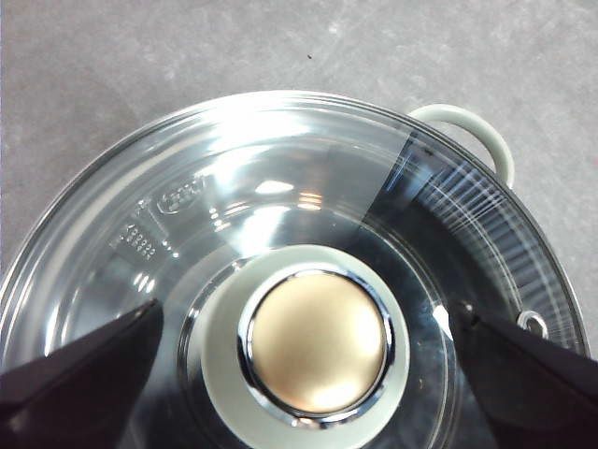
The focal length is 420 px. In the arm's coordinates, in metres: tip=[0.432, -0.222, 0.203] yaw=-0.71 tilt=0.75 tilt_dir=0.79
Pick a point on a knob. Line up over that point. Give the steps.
Knob: at (313, 345)
Where the gripper would land: (305, 310)
Offset right in the image ≈ 0.002 m
Offset up in the image ≈ -0.010 m
Image right, in the arm's axes = (cos(yaw), sin(yaw)) = (cos(-0.71), sin(-0.71)) = (0.758, -0.652)
Image up, in the arm's axes = (-sin(yaw), cos(yaw)) = (0.652, 0.758)
Move = offset right × image right + offset up × image up = 0.002 × (0.758, -0.652) + (-0.010) × (0.652, 0.758) = (-0.005, -0.009) m
Goal = tip + move = (0.432, -0.222) + (-0.005, -0.009) = (0.427, -0.231) m
Length of the move = √((-0.005)² + (-0.009)²) = 0.010 m
Lined up before moving (within 0.02 m)? 0.010 < 0.02, so yes
